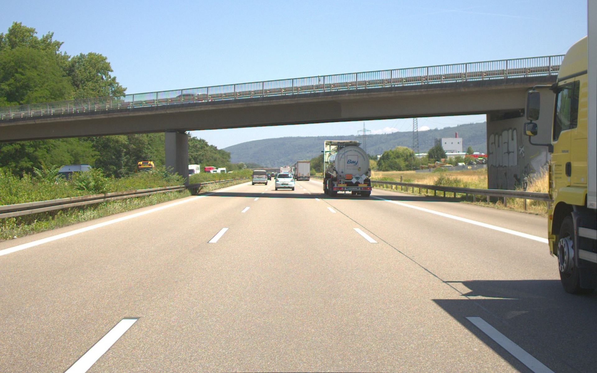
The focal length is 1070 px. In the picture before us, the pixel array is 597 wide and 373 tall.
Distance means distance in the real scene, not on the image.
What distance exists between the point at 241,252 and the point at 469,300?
8.00m

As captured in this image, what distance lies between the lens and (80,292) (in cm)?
1346

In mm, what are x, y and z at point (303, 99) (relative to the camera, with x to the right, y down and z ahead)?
(403, -5146, 65869)

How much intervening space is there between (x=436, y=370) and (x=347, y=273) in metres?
7.79

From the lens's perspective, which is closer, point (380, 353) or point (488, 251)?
point (380, 353)

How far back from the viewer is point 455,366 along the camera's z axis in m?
8.44

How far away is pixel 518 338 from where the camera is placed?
9913 millimetres

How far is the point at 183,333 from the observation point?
10089mm

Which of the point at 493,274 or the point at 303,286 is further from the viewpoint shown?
the point at 493,274

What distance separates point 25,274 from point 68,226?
13307 millimetres

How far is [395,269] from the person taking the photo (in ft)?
55.2

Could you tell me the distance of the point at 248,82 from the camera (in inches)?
2724

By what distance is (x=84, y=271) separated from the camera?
16.2 m

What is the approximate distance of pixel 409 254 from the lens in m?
19.8

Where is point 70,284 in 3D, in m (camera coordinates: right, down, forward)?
(-3.04, 1.36, 14.32)

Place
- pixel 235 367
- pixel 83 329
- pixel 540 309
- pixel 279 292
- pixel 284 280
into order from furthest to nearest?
pixel 284 280 > pixel 279 292 > pixel 540 309 > pixel 83 329 > pixel 235 367

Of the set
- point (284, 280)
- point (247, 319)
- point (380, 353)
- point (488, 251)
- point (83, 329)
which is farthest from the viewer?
point (488, 251)

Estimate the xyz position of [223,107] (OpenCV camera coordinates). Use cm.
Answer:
(-480, -493, 7035)

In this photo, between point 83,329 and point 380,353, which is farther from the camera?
point 83,329

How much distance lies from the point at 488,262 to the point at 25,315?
9.14 metres

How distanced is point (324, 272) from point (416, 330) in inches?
236

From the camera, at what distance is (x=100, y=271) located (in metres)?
16.2

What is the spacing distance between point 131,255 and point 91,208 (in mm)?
17253
